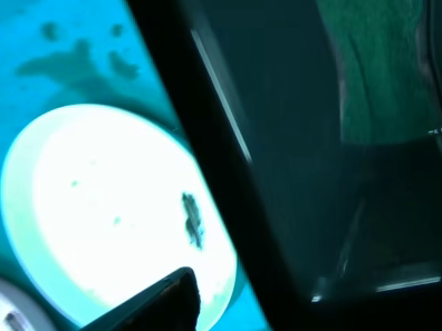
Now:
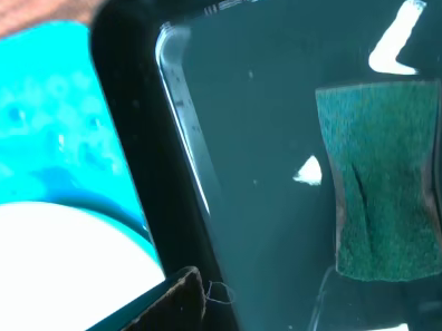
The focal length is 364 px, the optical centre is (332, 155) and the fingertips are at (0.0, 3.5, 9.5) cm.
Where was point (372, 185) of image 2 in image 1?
[368, 52]
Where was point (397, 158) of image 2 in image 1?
[389, 22]
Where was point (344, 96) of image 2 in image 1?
out of view
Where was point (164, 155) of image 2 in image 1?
[187, 64]
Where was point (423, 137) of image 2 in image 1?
out of view
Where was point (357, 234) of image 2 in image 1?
[358, 103]
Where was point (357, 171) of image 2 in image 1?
[353, 40]
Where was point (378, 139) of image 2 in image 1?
[370, 5]
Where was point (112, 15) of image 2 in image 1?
out of view
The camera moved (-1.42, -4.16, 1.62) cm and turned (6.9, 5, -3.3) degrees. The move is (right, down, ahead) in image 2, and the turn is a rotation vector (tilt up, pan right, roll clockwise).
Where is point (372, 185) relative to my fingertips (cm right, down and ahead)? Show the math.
Match in image 1: (368, 52)
Lens distortion: small
With the camera's turn undone = (368, 52) rotated by (-6.9, -5, 3.3) degrees = (340, 100)
Parallax in y = 100 - 185 = -85 px
Pixels from centre = 100 - 155 = -55 px
Depth = (focal length · move down - pixels from centre · move ahead) / parallax = (364 · (-4.16) - (-55) · 1.62) / (-85) = (-1514.24 - (-89.1)) / (-85) = -1425.14 / (-85) = 16.8 cm
Right of the camera = (x - centre x) · depth / focal length = (372 - 332) · 16.8 / 364 = 1.8 cm
Down from the camera = (y - centre y) · depth / focal length = (185 - 155) · 16.8 / 364 = 1.4 cm
From the fingertips = (right, down, depth) - fingertips = (1.8, 1.4, 16.8) - (0.0, 3.5, 9.5) = (1.8, -2.1, 7.3) cm
Between the fingers? no
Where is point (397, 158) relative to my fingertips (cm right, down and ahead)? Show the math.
Match in image 1: (389, 22)
Lens distortion: small
With the camera's turn undone = (389, 22) rotated by (-6.9, -5, 3.3) degrees = (361, 73)
Parallax in y = 73 - 158 = -85 px
Pixels from centre = 73 - 155 = -82 px
Depth = (focal length · move down - pixels from centre · move ahead) / parallax = (364 · (-4.16) - (-82) · 1.62) / (-85) = (-1514.24 - (-132.84)) / (-85) = -1381.4 / (-85) = 16.3 cm
Right of the camera = (x - centre x) · depth / focal length = (397 - 332) · 16.3 / 364 = 2.9 cm
Down from the camera = (y - centre y) · depth / focal length = (158 - 155) · 16.3 / 364 = 0.1 cm
From the fingertips = (right, down, depth) - fingertips = (2.9, 0.1, 16.3) - (0.0, 3.5, 9.5) = (2.9, -3.4, 6.8) cm
Between the fingers? no
